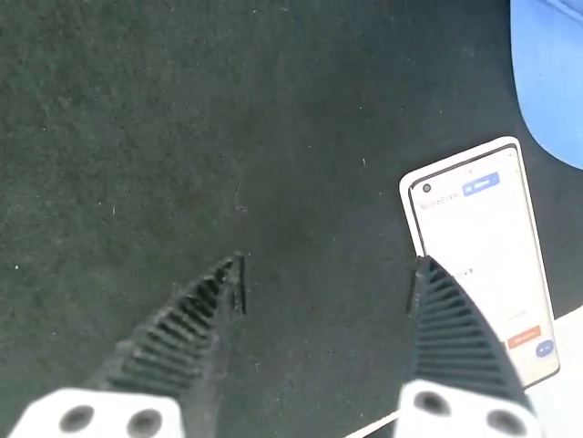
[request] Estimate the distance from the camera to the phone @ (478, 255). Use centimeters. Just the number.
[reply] 24.1
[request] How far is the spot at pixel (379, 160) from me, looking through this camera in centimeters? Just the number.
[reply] 22.3
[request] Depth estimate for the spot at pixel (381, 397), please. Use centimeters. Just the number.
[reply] 24.8
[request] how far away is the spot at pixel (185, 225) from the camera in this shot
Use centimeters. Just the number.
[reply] 21.0
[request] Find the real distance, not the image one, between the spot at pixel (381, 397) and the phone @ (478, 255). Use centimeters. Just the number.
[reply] 10.2
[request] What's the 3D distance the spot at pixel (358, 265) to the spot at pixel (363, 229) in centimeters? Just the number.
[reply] 2.0
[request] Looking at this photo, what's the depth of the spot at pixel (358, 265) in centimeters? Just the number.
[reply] 23.1
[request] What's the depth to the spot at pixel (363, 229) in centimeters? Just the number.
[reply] 22.8
